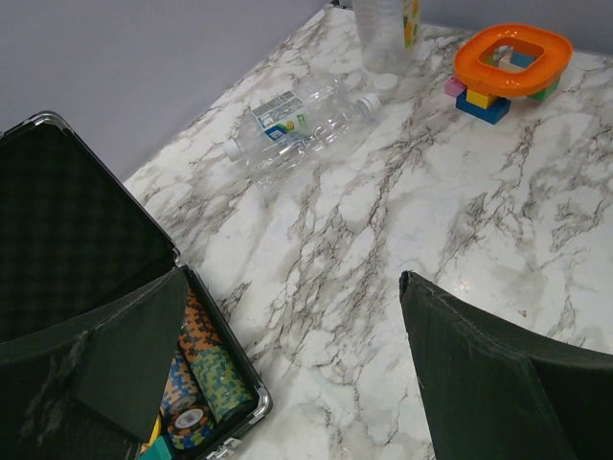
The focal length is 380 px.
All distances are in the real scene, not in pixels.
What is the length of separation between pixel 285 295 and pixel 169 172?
32.1 cm

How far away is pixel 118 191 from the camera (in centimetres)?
39.7

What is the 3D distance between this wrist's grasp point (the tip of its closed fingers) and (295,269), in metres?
0.312

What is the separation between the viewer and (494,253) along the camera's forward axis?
0.410m

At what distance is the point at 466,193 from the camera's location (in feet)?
1.511

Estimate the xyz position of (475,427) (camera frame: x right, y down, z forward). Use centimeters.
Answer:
(3.8, 4.4, 8.4)

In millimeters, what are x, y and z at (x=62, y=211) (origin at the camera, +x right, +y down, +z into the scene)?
(-252, -24, 381)

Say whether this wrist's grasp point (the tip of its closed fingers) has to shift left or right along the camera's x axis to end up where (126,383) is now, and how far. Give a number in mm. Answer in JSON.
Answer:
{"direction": "left", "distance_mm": 43}

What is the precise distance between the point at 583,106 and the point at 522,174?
0.468ft

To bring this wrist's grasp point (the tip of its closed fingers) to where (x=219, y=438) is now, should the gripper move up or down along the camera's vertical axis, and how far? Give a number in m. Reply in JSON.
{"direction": "down", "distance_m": 0.168}

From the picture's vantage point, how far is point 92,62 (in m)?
0.524

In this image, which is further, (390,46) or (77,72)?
(390,46)

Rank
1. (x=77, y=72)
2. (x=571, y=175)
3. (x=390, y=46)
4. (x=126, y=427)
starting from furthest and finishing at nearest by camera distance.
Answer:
1. (x=390, y=46)
2. (x=77, y=72)
3. (x=571, y=175)
4. (x=126, y=427)

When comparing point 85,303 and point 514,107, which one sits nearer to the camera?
point 85,303

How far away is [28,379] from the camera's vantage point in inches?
2.61

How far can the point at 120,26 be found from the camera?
0.528m

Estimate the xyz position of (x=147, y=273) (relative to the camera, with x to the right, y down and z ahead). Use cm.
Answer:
(-19.8, 4.8, 45.8)

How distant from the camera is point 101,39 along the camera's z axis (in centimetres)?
51.9

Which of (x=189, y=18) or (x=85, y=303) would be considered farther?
(x=189, y=18)

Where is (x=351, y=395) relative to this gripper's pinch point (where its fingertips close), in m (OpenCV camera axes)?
(0.048, 0.140, 0.219)

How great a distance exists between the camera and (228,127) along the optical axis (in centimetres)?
64.3

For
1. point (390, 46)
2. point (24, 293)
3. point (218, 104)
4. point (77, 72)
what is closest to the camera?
point (24, 293)

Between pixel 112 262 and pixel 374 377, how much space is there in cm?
32.1

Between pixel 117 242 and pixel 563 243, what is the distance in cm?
49.4

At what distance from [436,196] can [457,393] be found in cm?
40.3

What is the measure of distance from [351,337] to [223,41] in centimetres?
55.8

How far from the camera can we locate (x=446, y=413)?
0.331ft
